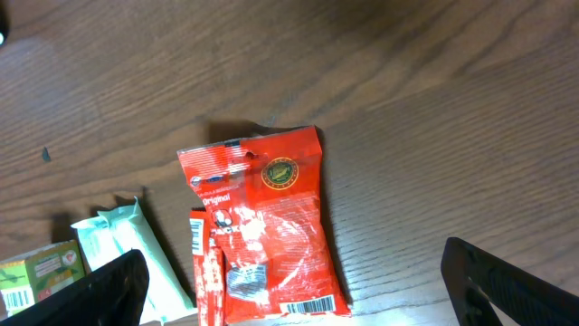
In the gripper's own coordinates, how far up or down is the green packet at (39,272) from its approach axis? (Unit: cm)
Down 14 cm
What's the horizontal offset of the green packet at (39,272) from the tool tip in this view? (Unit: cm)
Left 23 cm
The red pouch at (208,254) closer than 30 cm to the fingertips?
Yes
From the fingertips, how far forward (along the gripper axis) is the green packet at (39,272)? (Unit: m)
0.13 m
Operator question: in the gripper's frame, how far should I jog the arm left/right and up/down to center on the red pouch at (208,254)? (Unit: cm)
Left 7 cm, down 12 cm
